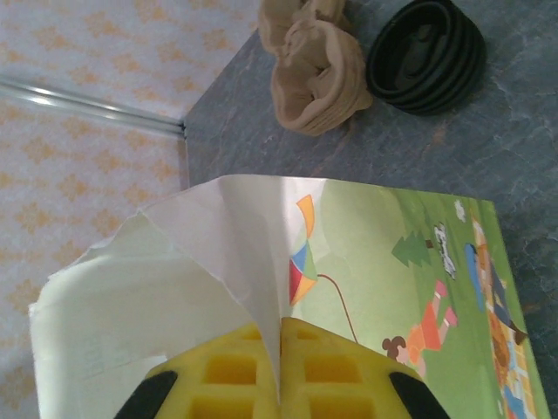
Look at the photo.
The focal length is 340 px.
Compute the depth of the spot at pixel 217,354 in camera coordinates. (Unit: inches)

2.8 inches

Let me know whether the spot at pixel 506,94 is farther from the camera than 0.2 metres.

Yes

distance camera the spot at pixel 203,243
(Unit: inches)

3.1 inches

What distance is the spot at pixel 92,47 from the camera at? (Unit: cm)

62.7 centimetres

